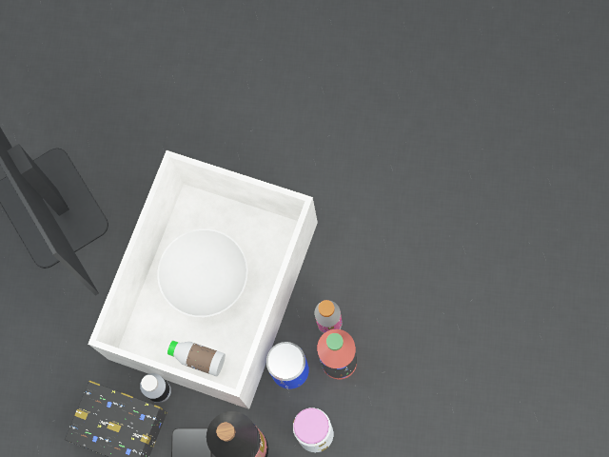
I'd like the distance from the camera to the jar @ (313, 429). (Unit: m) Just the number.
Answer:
2.19
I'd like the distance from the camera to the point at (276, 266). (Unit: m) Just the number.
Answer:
2.43
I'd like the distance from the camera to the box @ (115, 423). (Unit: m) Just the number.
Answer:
2.29
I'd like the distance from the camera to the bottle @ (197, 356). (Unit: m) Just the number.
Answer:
2.34
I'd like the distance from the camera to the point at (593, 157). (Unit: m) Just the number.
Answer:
2.45
